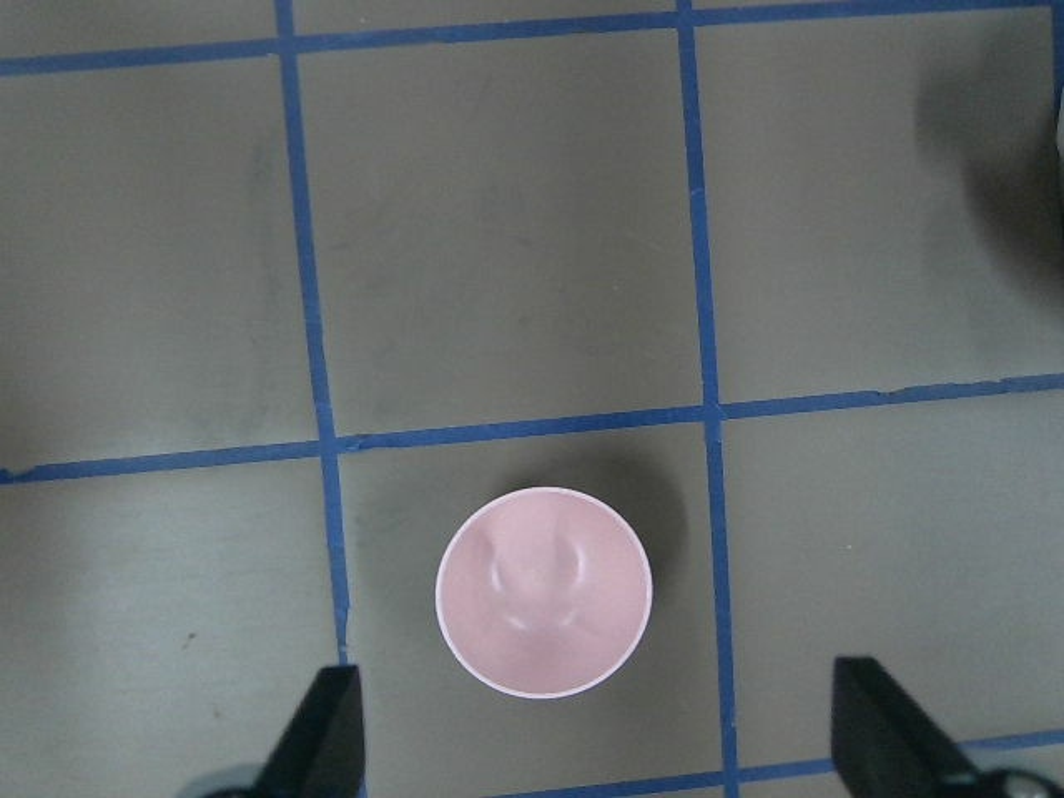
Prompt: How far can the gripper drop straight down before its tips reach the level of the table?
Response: 0.315 m

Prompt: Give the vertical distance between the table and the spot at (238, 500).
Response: 0.000 m

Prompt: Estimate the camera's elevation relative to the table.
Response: 0.470 m

